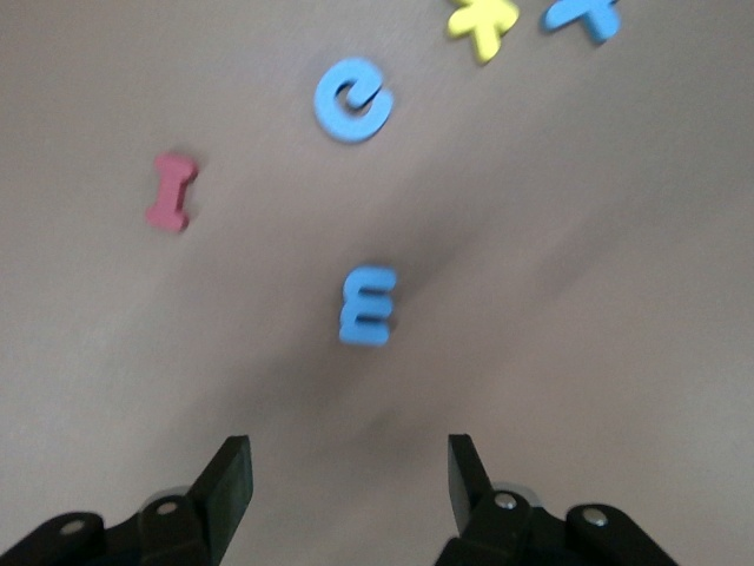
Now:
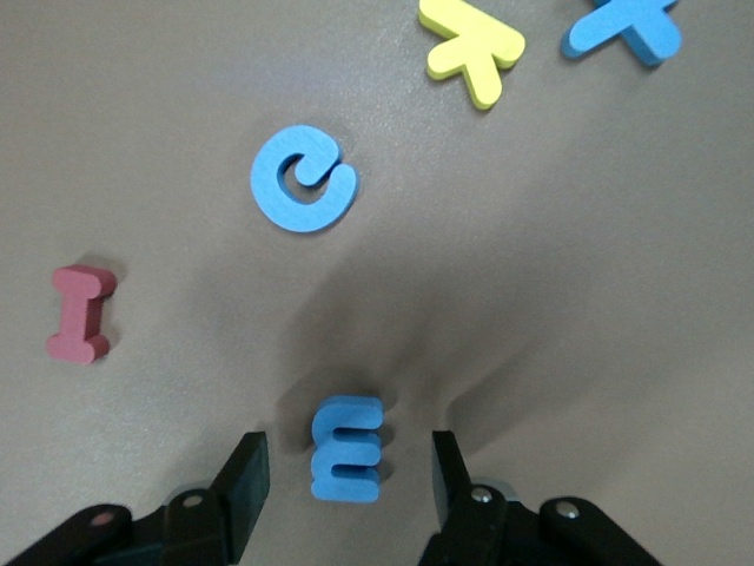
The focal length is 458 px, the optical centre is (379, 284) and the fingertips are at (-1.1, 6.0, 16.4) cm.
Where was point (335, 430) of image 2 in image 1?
[360, 291]
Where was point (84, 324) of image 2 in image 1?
[174, 200]
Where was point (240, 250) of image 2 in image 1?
[298, 151]
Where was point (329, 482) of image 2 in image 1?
[352, 329]
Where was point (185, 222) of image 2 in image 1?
[258, 125]
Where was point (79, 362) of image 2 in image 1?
[168, 229]
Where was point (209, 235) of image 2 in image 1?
[275, 137]
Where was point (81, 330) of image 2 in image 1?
[172, 204]
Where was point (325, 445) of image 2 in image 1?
[352, 301]
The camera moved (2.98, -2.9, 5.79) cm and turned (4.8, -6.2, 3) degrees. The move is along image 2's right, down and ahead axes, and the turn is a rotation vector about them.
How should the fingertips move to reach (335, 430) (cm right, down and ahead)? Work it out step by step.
Match in image 1: (360, 291)
Lens distortion: small
With the camera's turn undone = (360, 291) rotated by (-4.8, 6.2, -3) degrees = (411, 329)
Shift in y = 329 - 430 = -101 px
Pixels from centre = 329 - 284 = 45 px
Depth = (focal length × move down - pixels from centre × move ahead) / shift = (458 × (-2.9) - 45 × 5.79) / (-101) = (-1328.2 - 260.55) / (-101) = -1588.75 / (-101) = 15.7 cm
Right of the camera = (x - centre x) × depth / focal length = (335 - 379) × 15.7 / 458 = -1.5 cm
Down from the camera = (y - centre y) × depth / focal length = (430 - 284) × 15.7 / 458 = 5.0 cm
Offset = (right, down, depth) - fingertips = (-1.5, 5.0, 15.7) - (-1.1, 6.0, 16.4) = (-0.4, -1.0, -0.7) cm
If I closed now, would that point be between the fingertips? maybe
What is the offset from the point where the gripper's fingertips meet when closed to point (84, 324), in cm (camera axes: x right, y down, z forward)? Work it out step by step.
Match in image 1: (174, 200)
Lens distortion: small
With the camera's turn undone = (174, 200) rotated by (-4.8, 6.2, -3) degrees = (230, 251)
Shift in x = 230 - 84 = 146 px
Pixels from centre = 230 - 379 = -149 px
Depth = (focal length × move right - pixels from centre × move ahead) / shift = (458 × 2.98 - (-149) × 5.79) / 146 = (1364.84 - (-862.71)) / 146 = 2227.55 / 146 = 15.3 cm
Right of the camera = (x - centre x) × depth / focal length = (84 - 379) × 15.3 / 458 = -9.9 cm
Down from the camera = (y - centre y) × depth / focal length = (324 - 284) × 15.3 / 458 = 1.3 cm
Offset = (right, down, depth) - fingertips = (-9.9, 1.3, 15.3) - (-1.1, 6.0, 16.4) = (-8.8, -4.7, -1.1) cm
If I closed now, would that point be between the fingertips? no
